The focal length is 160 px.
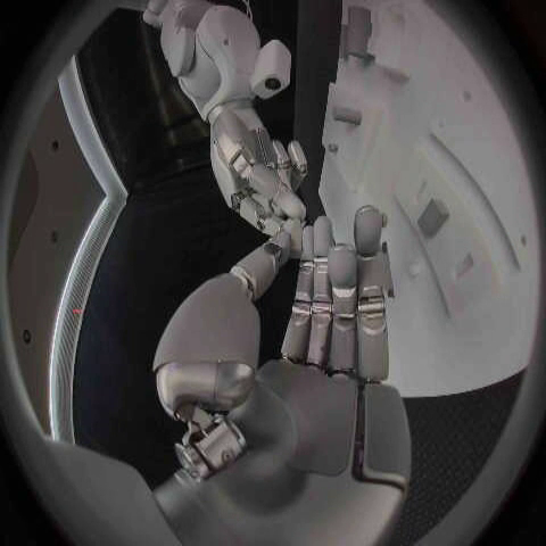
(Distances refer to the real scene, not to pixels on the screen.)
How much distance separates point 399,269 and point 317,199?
0.307 meters

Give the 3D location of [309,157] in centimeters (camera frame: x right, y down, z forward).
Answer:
(10.6, -27.8, 41.3)

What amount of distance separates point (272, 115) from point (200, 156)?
63.4 cm

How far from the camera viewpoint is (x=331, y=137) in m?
0.227

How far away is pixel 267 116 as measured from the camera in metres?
0.908

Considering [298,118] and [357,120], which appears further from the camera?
[298,118]

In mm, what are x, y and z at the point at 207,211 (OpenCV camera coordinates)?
(-413, -301, 869)

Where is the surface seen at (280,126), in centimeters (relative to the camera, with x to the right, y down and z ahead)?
(4.2, -87.8, 96.9)

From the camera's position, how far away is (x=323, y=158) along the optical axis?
0.319 m

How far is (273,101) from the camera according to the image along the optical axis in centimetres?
83.6

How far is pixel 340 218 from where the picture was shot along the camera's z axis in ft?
0.898

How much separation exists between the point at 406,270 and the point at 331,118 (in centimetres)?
23.5

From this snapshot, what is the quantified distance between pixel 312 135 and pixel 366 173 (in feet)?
0.923

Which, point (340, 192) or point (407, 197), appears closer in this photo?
point (407, 197)

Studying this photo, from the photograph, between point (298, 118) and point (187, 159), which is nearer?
point (298, 118)

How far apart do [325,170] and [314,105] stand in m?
0.162

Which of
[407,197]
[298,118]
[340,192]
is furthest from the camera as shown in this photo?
[298,118]

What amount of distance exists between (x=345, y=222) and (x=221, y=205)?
0.817 meters

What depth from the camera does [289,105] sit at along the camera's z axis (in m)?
0.861

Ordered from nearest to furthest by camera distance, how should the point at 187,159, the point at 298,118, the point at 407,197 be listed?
the point at 407,197, the point at 298,118, the point at 187,159

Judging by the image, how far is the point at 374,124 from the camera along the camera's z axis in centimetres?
12.6

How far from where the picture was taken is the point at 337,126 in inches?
7.86

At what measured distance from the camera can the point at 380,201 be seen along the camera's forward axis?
156mm
